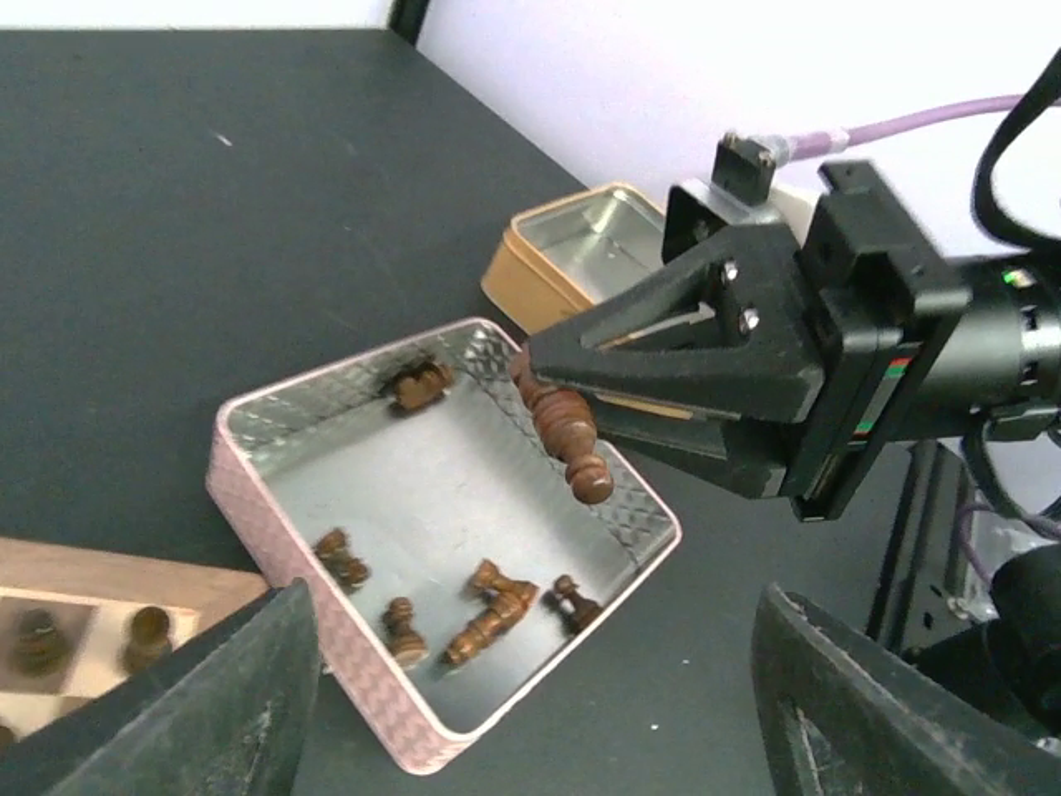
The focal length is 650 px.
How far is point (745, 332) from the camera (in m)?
0.180
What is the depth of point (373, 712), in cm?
25.9
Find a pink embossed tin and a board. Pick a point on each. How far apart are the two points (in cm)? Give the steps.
Pink embossed tin: pixel (436, 490), depth ≈ 35.2 cm
Board: pixel (90, 589), depth ≈ 23.2 cm
Gap in the image plane ≈ 11.0 cm
Depth gap = 35.2 - 23.2 = 12.0 cm
Distance = sqrt(gap in the image plane^2 + depth gap^2) = sqrt(11.0^2 + 12.0^2) = 16.3 cm
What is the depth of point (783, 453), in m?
0.194
